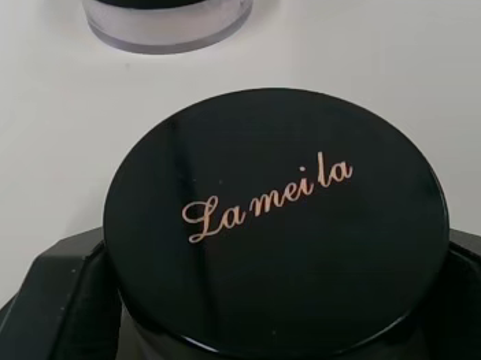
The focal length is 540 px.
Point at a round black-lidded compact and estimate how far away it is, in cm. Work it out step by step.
Pixel: (276, 219)
Edges: (112, 185), (417, 315)
Size in pixels = sqrt((417 - 112)^2 + (315 - 185)^2) = 332 px
True size: about 4.9 cm
Depth = focal length * true size / size in pixels = 540 * 4.9 / 332 = 8.0 cm
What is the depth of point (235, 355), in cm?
6.9
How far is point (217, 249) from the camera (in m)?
0.078
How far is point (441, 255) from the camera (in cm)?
7.5
